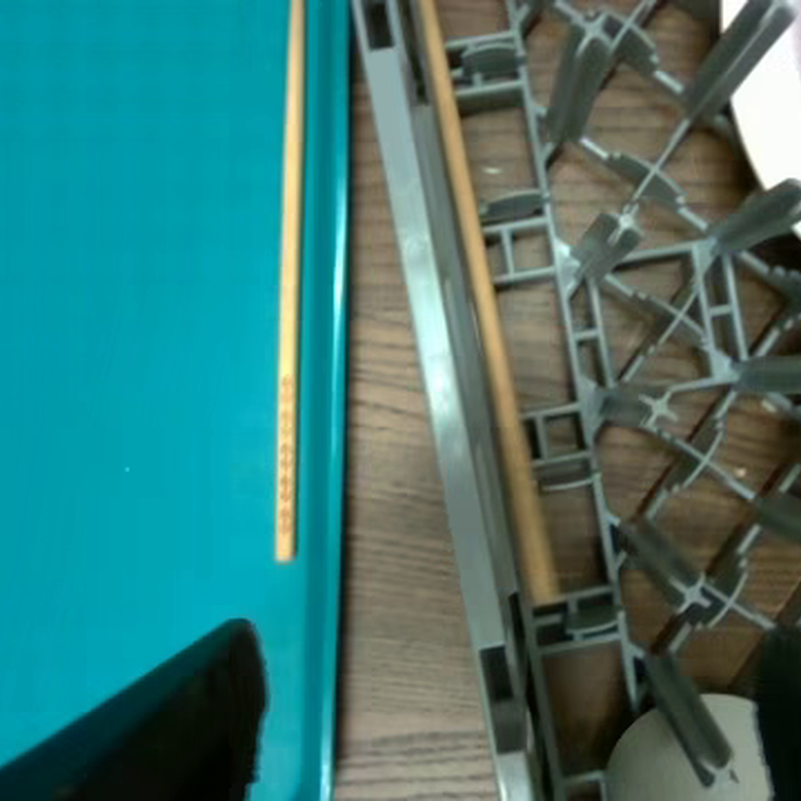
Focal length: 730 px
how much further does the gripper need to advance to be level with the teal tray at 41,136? 22.8 cm
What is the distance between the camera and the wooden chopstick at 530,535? 26.2 cm
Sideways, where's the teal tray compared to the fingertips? left: 18.7 cm
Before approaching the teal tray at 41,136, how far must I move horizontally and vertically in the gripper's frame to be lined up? left: 18.7 cm / up: 4.7 cm
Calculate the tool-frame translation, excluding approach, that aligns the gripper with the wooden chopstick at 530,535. right: 0.7 cm / down: 8.3 cm
